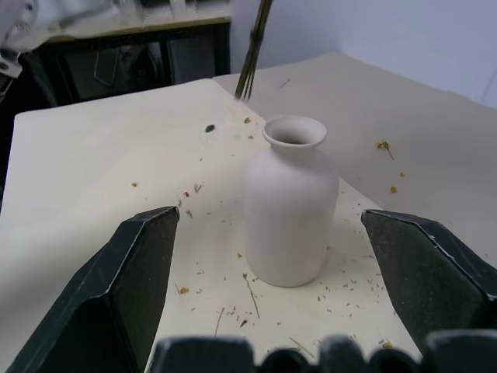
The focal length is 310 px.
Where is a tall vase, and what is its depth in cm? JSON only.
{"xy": [290, 179], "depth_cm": 21.5}
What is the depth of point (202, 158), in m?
0.446
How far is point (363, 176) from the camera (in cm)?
40.7
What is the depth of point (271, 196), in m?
0.221
